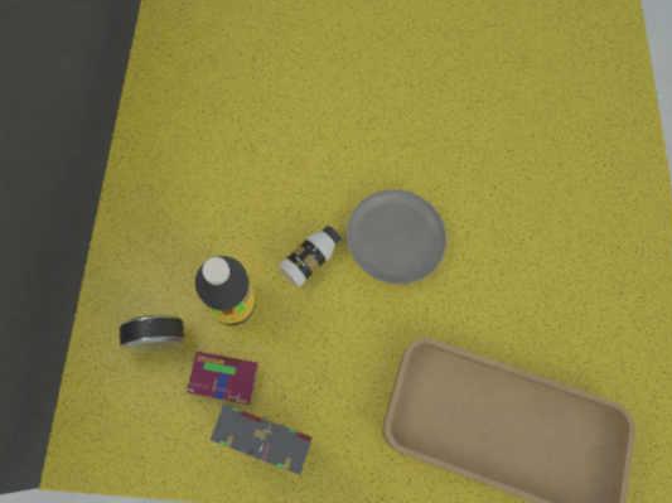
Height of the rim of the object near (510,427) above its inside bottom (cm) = 2.4 centimeters
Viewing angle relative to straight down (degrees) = 17°
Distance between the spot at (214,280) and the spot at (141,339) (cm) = 15.2 centimeters
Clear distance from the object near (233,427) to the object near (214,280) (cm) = 11.8 centimeters
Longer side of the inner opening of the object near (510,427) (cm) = 29.4 centimeters
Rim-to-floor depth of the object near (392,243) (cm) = 1.3 centimeters
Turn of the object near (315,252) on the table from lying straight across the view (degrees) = 46°
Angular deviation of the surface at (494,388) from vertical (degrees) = 90°
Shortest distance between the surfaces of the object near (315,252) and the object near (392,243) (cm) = 0.9 centimeters
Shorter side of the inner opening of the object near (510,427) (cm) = 13.8 centimeters
